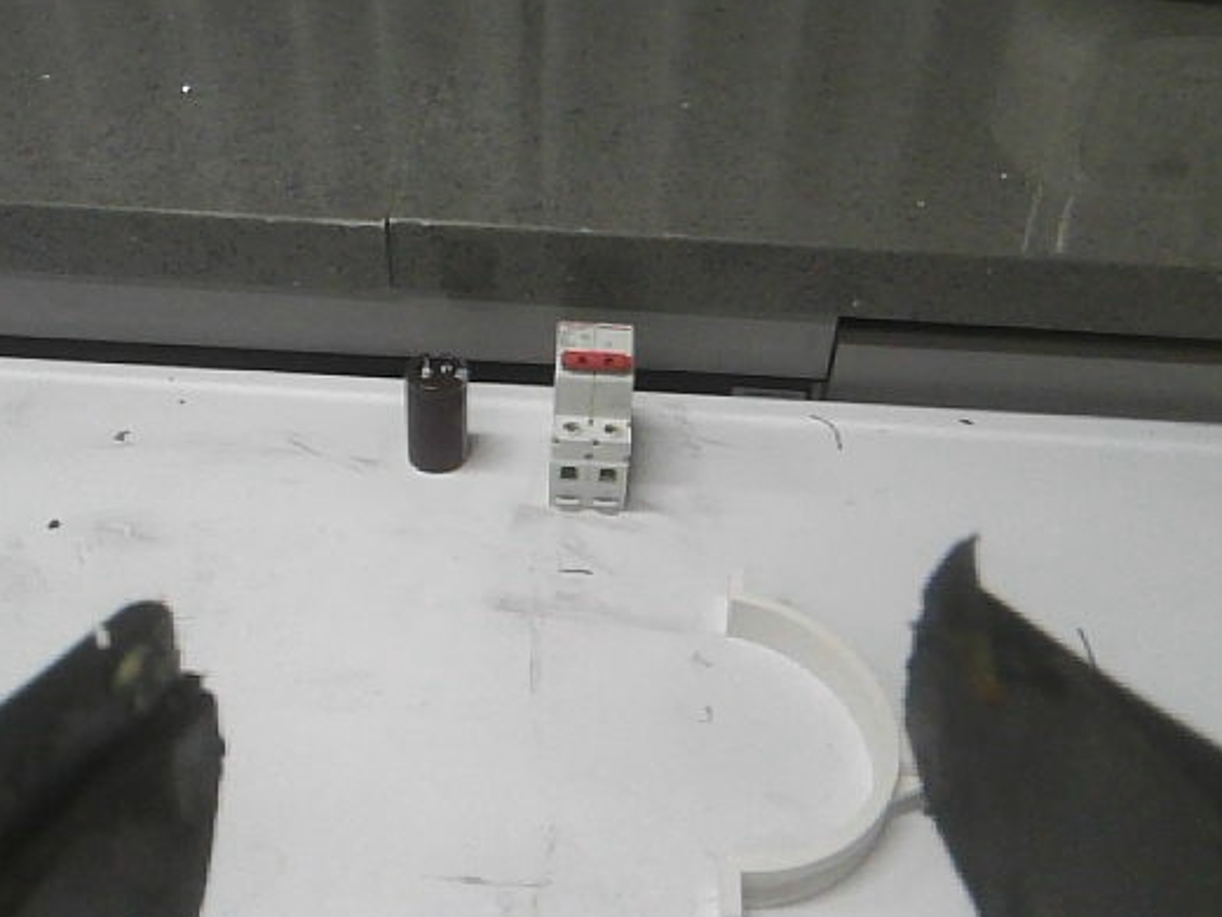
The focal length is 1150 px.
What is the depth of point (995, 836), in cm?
9.5
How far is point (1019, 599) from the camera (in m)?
0.496
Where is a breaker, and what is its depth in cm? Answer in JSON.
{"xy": [587, 463], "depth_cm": 51.6}
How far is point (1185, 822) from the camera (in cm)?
7.2
